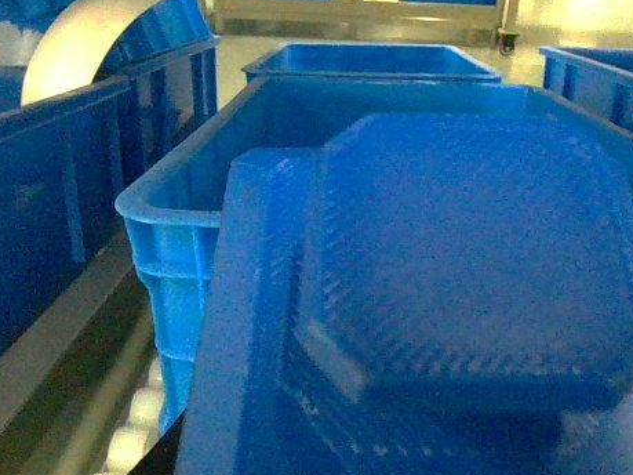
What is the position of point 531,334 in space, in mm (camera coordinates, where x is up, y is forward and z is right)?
(-12, 66, 26)

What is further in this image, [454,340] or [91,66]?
[91,66]

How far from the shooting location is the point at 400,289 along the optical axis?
71 mm

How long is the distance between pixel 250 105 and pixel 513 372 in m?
0.480

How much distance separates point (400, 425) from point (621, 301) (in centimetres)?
3.2

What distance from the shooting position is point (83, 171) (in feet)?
1.753

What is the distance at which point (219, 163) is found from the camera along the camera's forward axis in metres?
0.399

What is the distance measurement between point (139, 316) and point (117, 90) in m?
0.237

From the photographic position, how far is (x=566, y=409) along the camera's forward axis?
6.4 cm

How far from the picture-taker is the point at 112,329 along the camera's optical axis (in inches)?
18.15

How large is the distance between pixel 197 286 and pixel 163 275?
16 mm

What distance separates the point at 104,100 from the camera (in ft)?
1.806

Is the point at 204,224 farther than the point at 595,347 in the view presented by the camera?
Yes

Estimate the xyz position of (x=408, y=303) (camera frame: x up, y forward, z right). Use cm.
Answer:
(-0.8, 7.0, 1.2)

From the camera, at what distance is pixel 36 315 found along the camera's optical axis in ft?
1.565

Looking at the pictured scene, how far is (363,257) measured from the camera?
0.247ft

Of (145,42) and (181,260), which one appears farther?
(145,42)
